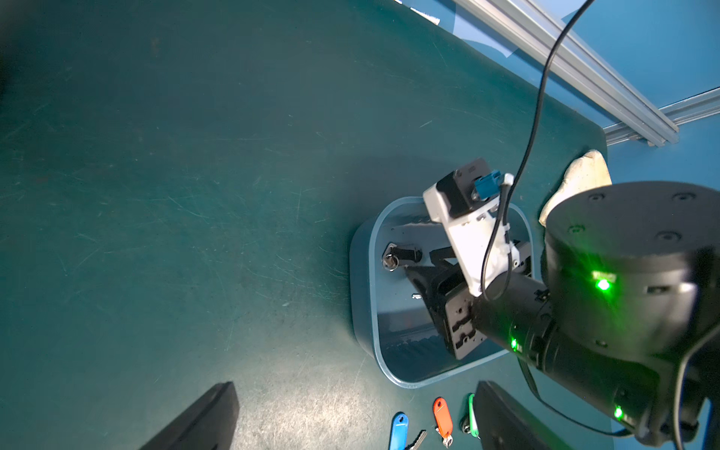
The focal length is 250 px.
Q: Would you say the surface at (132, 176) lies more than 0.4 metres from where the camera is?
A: No
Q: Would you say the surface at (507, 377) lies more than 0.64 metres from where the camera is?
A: No
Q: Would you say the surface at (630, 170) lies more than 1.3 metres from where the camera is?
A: No
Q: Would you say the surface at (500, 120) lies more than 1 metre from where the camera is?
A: No
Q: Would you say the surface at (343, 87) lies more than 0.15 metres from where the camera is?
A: Yes
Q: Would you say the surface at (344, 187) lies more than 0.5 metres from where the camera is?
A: No
